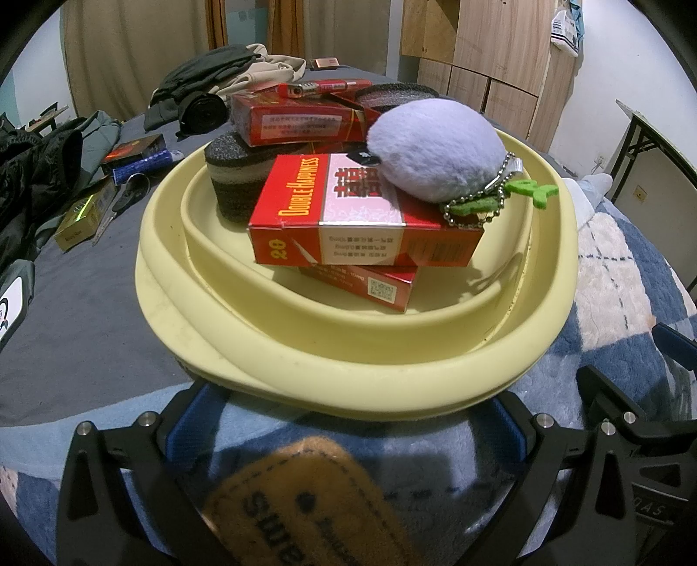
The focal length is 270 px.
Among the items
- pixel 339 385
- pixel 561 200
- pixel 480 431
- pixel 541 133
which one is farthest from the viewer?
pixel 541 133

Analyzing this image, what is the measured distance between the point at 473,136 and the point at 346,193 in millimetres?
50

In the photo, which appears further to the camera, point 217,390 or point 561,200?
point 561,200

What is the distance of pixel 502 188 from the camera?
7.6 cm

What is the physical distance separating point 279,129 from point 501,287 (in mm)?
122

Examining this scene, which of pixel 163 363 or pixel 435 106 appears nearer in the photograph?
pixel 435 106

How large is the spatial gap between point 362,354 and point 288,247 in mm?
44

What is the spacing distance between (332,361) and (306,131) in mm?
114

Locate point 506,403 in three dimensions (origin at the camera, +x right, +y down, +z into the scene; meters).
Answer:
(0.056, 0.040, 0.074)

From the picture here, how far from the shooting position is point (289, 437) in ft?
0.28

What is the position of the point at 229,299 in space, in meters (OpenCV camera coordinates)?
(-0.046, 0.005, 0.101)

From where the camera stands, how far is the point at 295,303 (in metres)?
0.09

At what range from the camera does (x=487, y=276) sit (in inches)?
4.83

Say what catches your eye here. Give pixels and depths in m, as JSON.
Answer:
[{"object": "yellow basin", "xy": [305, 375], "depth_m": 0.066}]

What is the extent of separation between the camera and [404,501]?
70 mm

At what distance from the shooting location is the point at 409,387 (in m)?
0.06

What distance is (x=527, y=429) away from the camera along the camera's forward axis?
60 millimetres

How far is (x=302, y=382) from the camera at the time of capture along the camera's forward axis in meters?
0.07
